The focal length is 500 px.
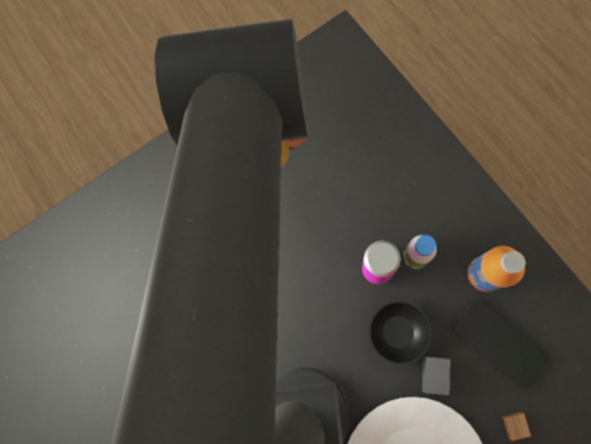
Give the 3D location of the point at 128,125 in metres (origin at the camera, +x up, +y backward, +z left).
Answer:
(0.383, -2.007, 0.657)

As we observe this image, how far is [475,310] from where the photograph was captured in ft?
2.666

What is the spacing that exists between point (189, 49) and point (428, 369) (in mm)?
601

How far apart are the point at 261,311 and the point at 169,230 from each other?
0.271 feet

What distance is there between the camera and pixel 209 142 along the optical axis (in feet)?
1.185

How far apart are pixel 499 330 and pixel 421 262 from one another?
0.185 m

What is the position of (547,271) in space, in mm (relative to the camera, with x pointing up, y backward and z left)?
(-85, -819, -429)

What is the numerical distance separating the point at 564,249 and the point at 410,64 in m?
0.909

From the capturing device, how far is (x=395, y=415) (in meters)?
0.790

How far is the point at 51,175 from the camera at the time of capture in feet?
6.551

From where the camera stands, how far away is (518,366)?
78.7 cm

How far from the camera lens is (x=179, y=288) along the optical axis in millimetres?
285

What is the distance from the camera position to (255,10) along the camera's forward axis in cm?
205.7

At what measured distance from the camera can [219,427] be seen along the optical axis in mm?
240

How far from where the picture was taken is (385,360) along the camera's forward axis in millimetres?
790

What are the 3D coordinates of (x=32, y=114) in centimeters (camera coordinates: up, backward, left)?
(43.1, -206.3, 105.1)
